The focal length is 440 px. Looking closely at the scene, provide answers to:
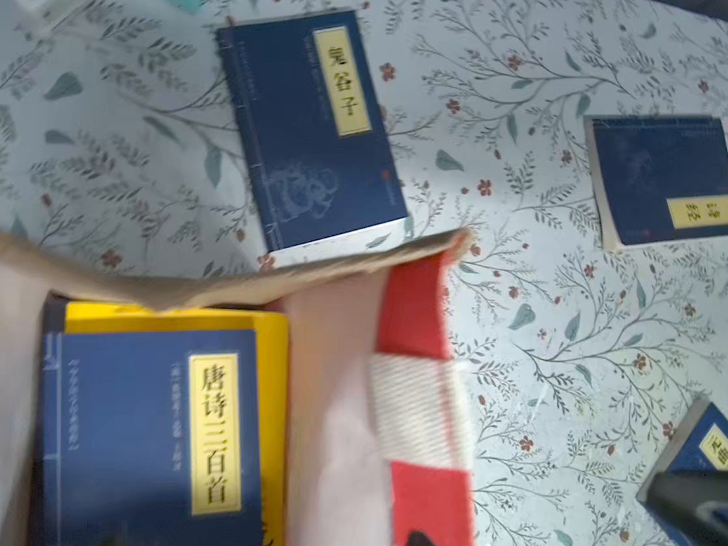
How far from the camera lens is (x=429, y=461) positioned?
0.149m

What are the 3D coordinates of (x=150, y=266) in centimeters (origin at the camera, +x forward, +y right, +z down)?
(32.6, -17.1, -0.6)

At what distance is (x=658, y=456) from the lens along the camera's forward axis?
53.0 cm

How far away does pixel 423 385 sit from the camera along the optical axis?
149 mm

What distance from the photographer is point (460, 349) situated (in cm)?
44.4

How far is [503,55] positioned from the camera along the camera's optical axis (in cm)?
50.9

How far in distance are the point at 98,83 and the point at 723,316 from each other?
0.689 m

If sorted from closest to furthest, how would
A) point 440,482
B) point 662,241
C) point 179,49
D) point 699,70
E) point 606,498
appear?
point 440,482, point 179,49, point 606,498, point 662,241, point 699,70

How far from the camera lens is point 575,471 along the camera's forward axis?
1.581 feet

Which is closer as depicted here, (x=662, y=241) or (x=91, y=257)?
(x=91, y=257)

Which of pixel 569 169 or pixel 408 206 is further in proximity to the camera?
pixel 569 169

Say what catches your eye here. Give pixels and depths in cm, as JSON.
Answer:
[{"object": "yellow book", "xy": [276, 382], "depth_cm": 26.7}]

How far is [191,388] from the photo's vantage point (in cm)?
24.2

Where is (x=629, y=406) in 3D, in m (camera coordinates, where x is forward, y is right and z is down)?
(0.523, 0.265, 0.133)

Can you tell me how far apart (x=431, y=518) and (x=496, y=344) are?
32.8 cm

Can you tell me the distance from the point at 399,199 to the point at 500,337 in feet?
0.535

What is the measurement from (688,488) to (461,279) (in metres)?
0.303

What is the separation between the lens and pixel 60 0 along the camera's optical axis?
0.299 metres
